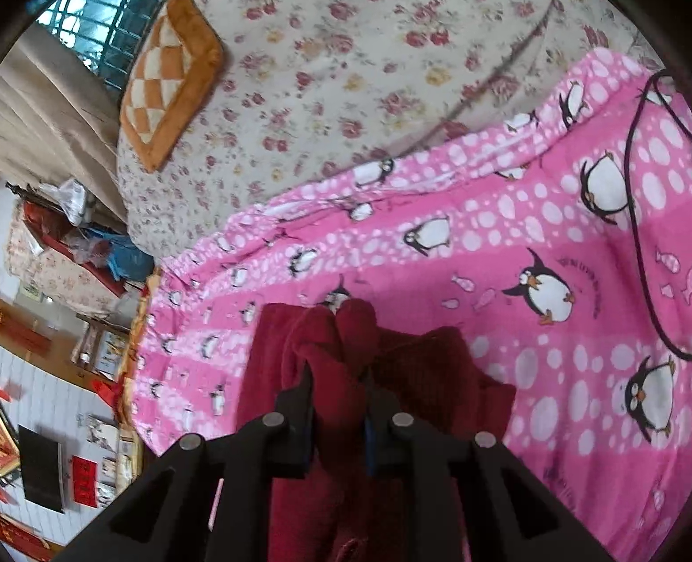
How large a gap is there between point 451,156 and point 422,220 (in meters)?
0.076

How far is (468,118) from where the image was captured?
0.211 metres

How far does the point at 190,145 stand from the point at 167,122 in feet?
0.248

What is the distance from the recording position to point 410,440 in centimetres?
6.8

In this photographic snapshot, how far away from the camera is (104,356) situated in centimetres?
115.3

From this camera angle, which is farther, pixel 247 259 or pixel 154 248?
pixel 154 248

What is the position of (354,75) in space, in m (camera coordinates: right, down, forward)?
(0.013, -0.240, 0.249)

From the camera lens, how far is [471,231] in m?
0.212

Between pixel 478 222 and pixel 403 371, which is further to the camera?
pixel 478 222

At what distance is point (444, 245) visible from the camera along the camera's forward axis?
224 millimetres

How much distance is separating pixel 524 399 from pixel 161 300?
0.845m

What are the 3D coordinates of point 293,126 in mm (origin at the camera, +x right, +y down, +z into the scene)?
(-68, -212, 321)

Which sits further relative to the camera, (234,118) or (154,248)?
(154,248)

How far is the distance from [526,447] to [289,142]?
404 mm

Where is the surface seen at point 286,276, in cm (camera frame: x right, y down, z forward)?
(-8.2, -0.6, 36.5)

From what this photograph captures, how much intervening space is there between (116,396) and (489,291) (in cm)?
102.4

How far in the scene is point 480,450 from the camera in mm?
61

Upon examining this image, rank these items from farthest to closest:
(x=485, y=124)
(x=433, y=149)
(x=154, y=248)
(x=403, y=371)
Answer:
(x=154, y=248), (x=433, y=149), (x=485, y=124), (x=403, y=371)

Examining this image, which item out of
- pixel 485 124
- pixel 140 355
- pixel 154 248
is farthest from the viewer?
pixel 154 248

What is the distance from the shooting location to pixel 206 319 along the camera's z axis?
1.616 ft

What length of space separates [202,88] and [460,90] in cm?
37.7

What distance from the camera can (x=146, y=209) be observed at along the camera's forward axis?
2.160ft

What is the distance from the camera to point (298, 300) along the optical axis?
31.5 cm
